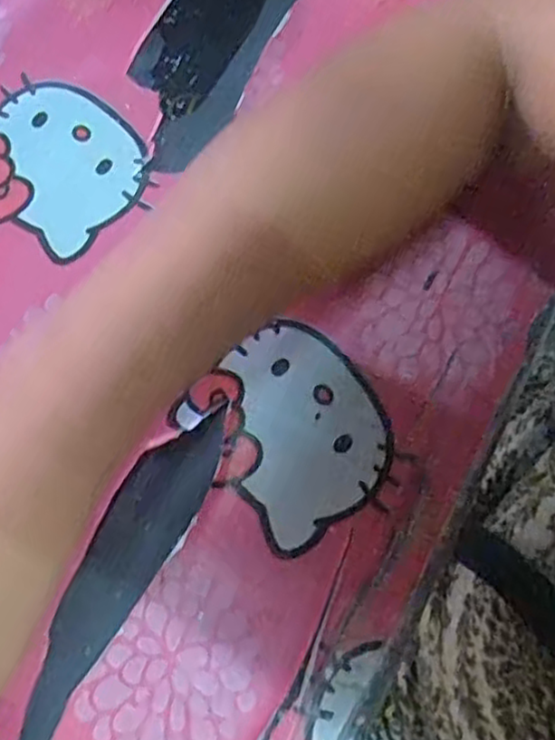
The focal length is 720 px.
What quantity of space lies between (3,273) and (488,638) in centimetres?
27.5

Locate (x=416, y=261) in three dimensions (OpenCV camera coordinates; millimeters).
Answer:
(57, -46, 301)

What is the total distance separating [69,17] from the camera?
12.45 inches

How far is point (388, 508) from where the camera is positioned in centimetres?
28.1

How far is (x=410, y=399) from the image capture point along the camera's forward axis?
0.951ft

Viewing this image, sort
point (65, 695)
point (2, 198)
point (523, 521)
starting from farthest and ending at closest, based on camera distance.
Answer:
point (523, 521), point (2, 198), point (65, 695)

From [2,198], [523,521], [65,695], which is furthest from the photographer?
[523,521]

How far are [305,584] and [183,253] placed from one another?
14.0 cm

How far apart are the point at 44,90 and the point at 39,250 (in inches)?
3.09

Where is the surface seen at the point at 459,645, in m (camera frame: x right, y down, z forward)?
(0.087, 0.132, 0.373)

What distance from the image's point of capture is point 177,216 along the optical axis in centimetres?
30.2

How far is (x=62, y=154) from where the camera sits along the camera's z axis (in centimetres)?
30.3

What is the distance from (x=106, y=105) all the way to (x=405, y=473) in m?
0.204

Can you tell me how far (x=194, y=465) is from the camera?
279 millimetres

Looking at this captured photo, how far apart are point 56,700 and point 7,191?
20.2 centimetres

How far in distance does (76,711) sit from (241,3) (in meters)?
0.299

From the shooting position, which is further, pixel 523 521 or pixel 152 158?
pixel 523 521

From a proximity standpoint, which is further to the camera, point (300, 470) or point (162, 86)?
point (162, 86)

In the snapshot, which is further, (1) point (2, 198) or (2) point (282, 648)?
(1) point (2, 198)

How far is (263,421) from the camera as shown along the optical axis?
0.938 feet

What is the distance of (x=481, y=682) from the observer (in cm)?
35.2

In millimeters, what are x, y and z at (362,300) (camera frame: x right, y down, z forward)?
(34, -29, 297)

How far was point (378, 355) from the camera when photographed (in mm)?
293
